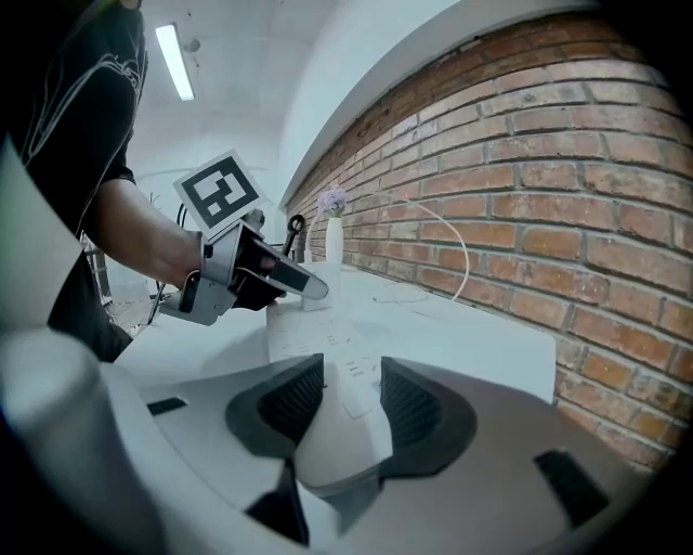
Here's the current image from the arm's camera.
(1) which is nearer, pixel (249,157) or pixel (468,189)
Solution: Looks like pixel (468,189).
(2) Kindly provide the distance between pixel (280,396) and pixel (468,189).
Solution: 17.8 in
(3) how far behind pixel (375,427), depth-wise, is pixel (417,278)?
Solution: 14.1 in more distance.
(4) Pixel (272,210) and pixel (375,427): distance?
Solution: Straight line: 119.7 in.
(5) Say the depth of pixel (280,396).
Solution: 2.5 in, roughly.
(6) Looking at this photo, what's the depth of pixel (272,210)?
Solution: Depth: 99.7 in.
